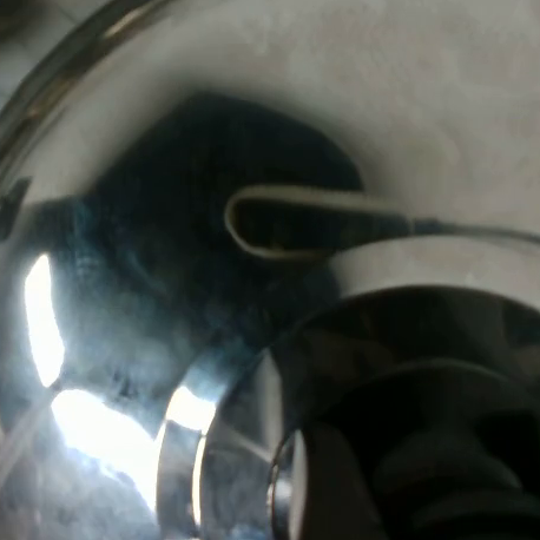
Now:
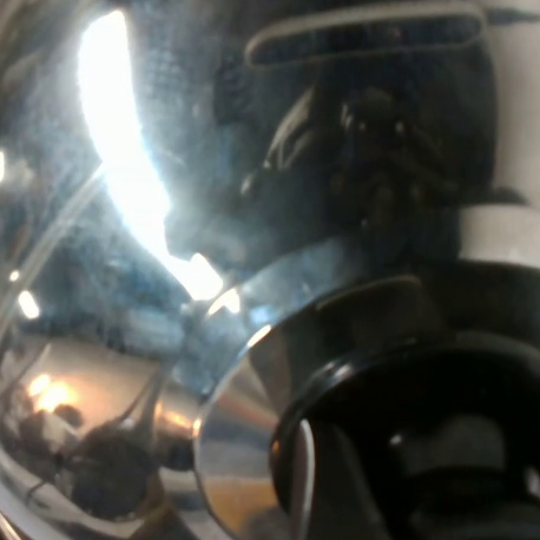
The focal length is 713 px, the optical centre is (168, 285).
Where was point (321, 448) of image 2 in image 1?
on the gripper
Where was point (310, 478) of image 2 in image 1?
on the gripper
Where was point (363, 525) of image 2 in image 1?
on the gripper
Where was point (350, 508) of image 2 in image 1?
on the gripper
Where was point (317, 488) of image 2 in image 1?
on the gripper
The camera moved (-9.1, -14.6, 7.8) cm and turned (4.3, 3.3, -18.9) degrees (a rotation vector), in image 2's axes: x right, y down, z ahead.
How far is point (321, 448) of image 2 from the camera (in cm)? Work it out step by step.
Same point in image 1: it moves with the camera, so can't triangulate
Estimated depth ≈ 10.4 cm
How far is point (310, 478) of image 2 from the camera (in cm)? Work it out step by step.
Same point in image 1: it moves with the camera, so can't triangulate
Estimated depth ≈ 9.5 cm
